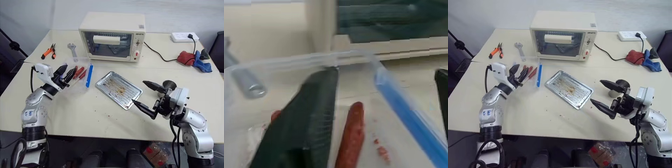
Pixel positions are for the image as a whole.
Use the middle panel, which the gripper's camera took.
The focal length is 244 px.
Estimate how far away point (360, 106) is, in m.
0.218
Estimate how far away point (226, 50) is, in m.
0.355
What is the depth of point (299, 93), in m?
0.075
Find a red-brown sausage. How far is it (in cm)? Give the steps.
Pixel: (350, 138)
Opposite edges: (341, 142), (361, 147)
Size in pixels = sqrt((361 - 341)^2 + (147 - 142)^2) = 21 px
Physical size: about 1.6 cm
Depth = focal length * physical size / size in pixels = 244 * 1.6 / 21 = 18.6 cm
